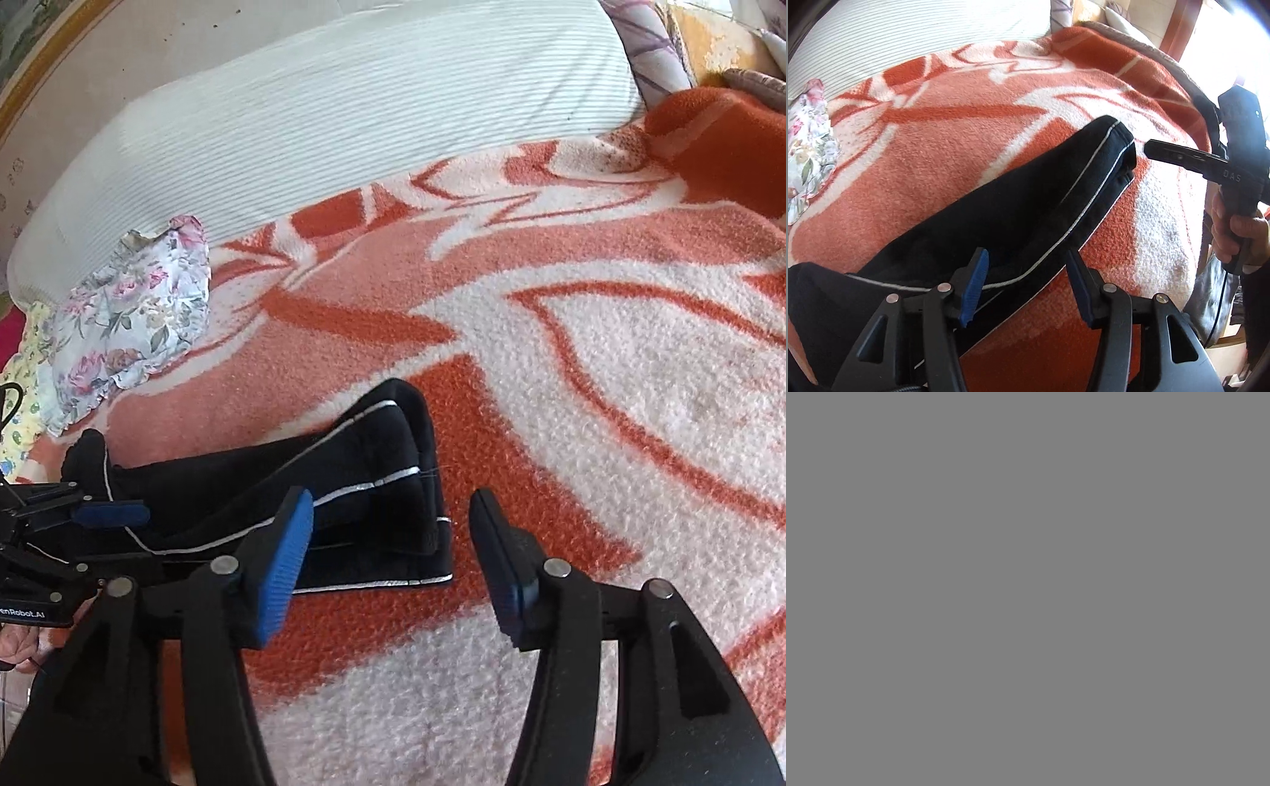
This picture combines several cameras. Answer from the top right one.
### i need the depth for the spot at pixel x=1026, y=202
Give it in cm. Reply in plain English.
The z-distance from the camera to the spot at pixel x=1026, y=202 is 16.6 cm.

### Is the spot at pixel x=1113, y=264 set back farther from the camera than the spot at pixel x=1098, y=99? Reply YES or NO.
NO

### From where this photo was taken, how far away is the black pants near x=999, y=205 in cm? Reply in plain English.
From the viewpoint of this photo, the black pants near x=999, y=205 is 16.4 cm away.

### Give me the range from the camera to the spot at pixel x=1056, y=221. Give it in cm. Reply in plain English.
The camera is separated from the spot at pixel x=1056, y=221 by 15.2 cm.

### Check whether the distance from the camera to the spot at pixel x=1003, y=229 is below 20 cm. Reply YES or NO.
YES

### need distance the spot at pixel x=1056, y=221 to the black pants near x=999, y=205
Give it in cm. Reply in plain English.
The distance separating the spot at pixel x=1056, y=221 and the black pants near x=999, y=205 is roughly 5.2 cm.

